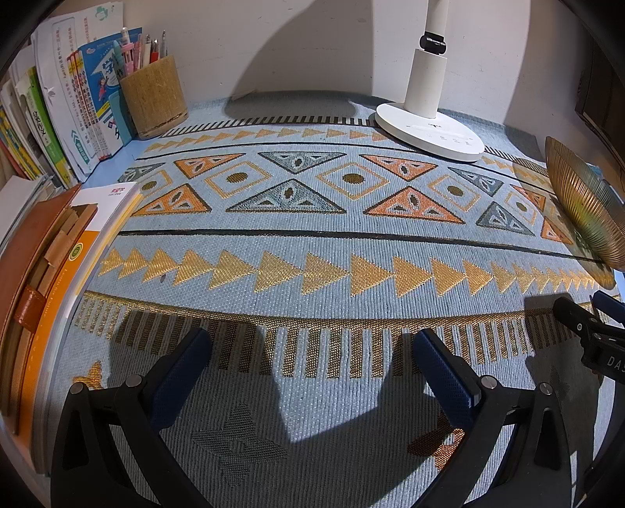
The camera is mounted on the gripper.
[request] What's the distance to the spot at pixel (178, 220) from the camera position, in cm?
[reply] The camera is 16.0 centimetres from the spot at pixel (178, 220).
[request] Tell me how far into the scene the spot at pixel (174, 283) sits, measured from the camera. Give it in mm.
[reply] Estimated at 129 millimetres.
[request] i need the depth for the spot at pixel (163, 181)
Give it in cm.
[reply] About 19.4 centimetres from the camera.
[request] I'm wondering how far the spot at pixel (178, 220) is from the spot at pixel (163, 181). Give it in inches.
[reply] About 2.9 inches, straight-line.
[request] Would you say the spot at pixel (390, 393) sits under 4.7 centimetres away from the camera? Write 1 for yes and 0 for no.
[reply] 0
